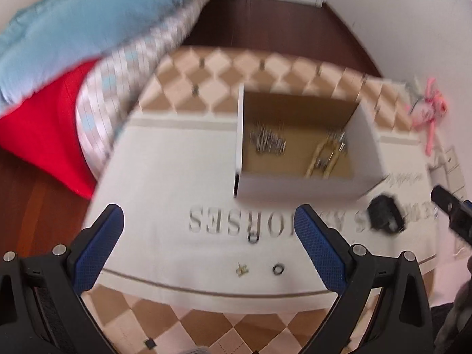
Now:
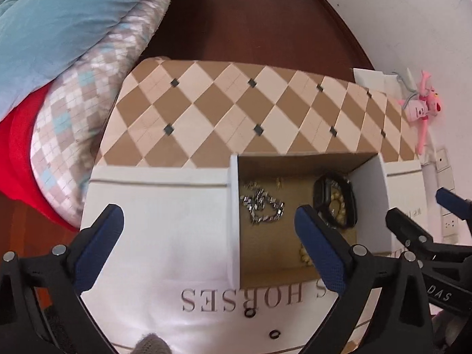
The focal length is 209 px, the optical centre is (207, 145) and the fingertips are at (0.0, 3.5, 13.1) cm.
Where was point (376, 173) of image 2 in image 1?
[361, 120]
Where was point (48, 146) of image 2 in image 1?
[95, 97]
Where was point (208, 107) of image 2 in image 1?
[227, 78]
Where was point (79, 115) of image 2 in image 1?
[123, 79]
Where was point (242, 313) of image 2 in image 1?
[246, 238]
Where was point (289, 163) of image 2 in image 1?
[289, 108]
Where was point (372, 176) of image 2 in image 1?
[359, 123]
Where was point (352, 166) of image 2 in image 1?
[344, 120]
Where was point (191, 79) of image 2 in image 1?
[214, 59]
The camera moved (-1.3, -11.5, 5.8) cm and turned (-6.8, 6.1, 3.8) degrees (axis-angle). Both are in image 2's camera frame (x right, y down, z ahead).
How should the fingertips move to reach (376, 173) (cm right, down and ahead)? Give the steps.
Match in image 1: (361, 120)
Lens distortion: too large to triangulate
Estimated depth ≈ 18.5 cm
Right of the camera ≈ 19.9 cm
Down from the camera ≈ 3.3 cm
From the fingertips = (right, down, depth) - fingertips = (19.9, 3.3, 18.5) - (0.0, 3.5, 13.1) = (19.9, -0.2, 5.4) cm
Between the fingers? no
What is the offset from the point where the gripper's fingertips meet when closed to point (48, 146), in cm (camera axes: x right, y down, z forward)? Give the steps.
Match in image 1: (95, 97)
Lens distortion: too large to triangulate
Estimated depth ≈ 24.4 cm
Right of the camera ≈ -23.6 cm
Down from the camera ≈ 0.1 cm
From the fingertips = (right, down, depth) - fingertips = (-23.6, 0.1, 24.4) - (0.0, 3.5, 13.1) = (-23.6, -3.4, 11.3) cm
Between the fingers? no
